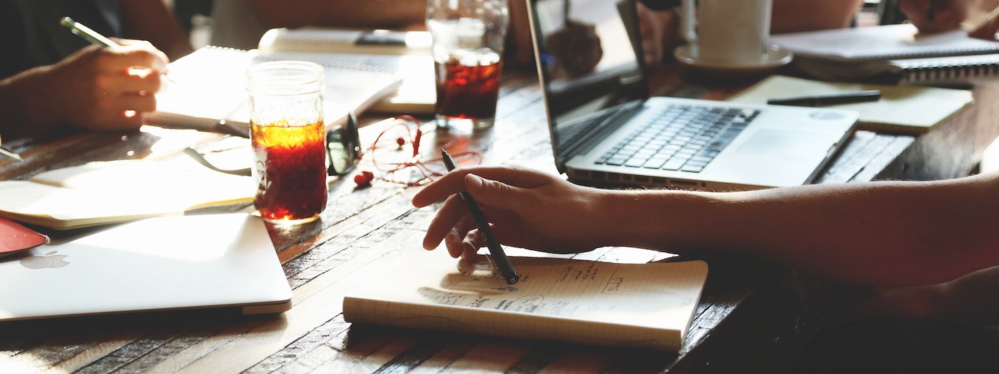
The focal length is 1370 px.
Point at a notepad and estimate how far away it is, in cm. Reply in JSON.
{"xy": [538, 299], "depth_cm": 87.4}
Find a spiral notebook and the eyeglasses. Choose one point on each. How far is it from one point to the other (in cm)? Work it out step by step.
Spiral notebook: pixel (229, 97), depth ≈ 132.5 cm
Eyeglasses: pixel (334, 152), depth ≈ 114.1 cm
Gap in the image plane ≈ 13.7 cm
Depth gap = 132.5 − 114.1 = 18.4 cm
Distance = √(gap in the image plane² + depth gap²) = √(13.7² + 18.4²) = 22.9 cm
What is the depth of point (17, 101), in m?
1.299
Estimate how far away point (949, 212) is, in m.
1.002
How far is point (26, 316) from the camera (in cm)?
85.2
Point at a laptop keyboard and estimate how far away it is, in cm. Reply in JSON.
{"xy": [679, 138], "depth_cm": 122.4}
